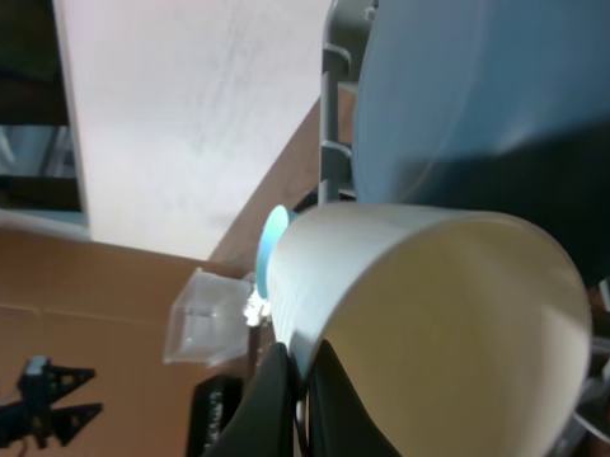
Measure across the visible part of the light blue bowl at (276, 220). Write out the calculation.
True size ≈ 11.4 cm
Edge pixels: (256, 287), (285, 207)
Size in the image = sqrt((285 - 256)^2 + (287 - 207)^2) = 85 px
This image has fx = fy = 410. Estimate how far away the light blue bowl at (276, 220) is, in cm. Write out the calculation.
Depth = focal length * true size / size in the image = 410 * 11.4 / 85 = 55.0 cm
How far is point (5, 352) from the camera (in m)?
1.052
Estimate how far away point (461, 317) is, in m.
0.138
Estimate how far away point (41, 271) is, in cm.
115.3
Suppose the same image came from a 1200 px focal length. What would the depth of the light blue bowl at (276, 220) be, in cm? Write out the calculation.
Depth = focal length * true size / size in the image = 1200 * 11.4 / 85 = 160.9 cm
